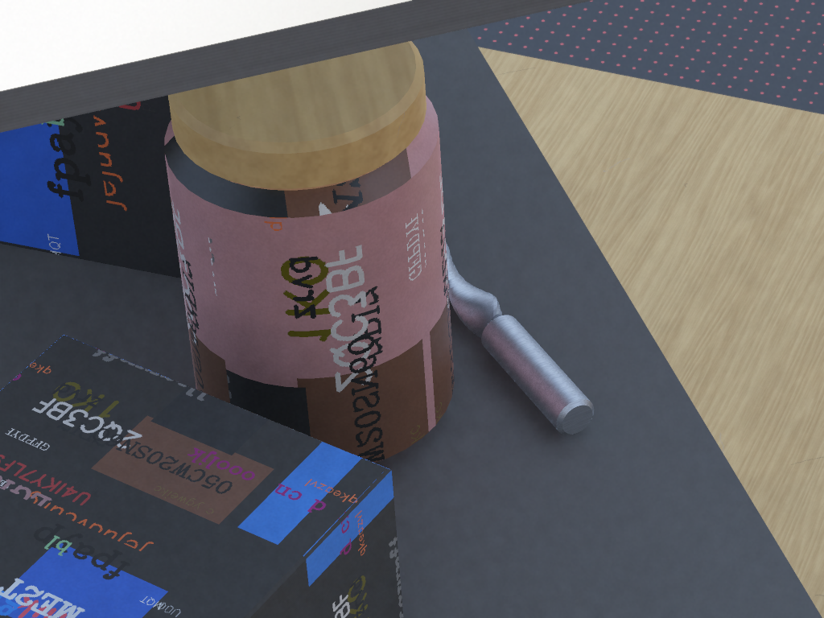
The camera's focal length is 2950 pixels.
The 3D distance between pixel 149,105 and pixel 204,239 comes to 3.5in.
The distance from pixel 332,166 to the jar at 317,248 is 0.9in.
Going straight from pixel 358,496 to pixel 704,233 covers 26.3in.
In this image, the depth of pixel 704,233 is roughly 53.4in.
